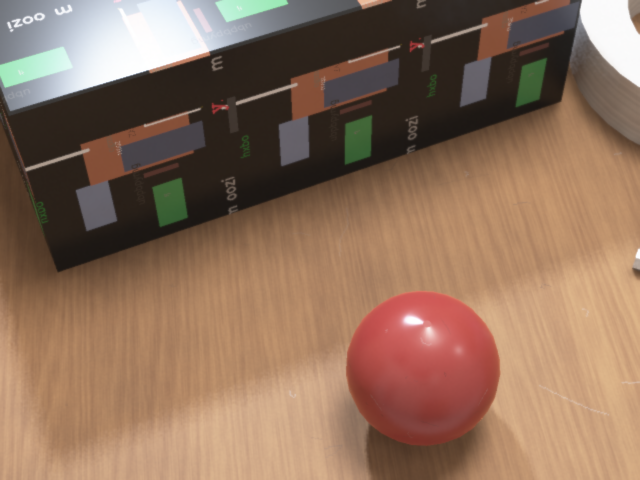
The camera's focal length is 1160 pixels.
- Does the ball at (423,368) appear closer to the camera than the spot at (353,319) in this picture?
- Yep
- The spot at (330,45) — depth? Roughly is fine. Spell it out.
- Three hundred forty-nine millimetres
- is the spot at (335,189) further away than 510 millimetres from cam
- Nope
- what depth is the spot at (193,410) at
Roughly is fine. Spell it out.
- Three hundred forty-one millimetres
